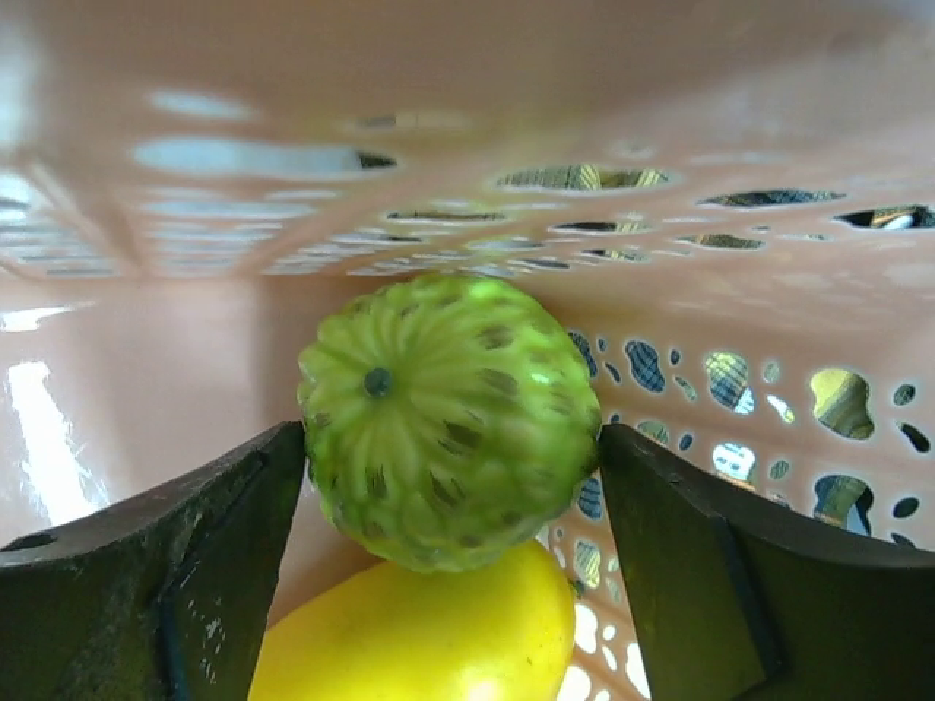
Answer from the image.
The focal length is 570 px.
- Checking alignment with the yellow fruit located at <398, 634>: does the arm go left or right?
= left
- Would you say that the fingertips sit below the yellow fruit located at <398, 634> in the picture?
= no
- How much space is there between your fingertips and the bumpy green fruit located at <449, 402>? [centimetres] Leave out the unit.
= 2.8
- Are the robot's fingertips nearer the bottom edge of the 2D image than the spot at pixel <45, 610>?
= no
